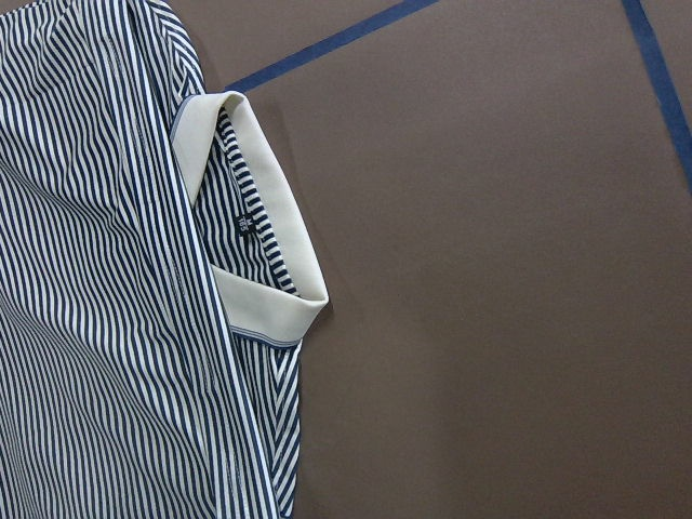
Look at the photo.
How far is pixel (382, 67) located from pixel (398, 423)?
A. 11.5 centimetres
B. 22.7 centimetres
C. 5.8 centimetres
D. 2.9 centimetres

B

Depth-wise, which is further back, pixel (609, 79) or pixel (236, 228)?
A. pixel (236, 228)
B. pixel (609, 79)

A

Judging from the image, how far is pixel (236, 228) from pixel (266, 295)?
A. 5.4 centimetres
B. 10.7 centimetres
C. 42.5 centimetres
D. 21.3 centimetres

A

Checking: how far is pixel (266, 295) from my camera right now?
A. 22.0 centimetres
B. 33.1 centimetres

B

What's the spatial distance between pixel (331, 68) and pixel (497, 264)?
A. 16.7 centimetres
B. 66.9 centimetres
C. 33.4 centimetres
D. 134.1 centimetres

A

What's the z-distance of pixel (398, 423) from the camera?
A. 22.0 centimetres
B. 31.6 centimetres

B

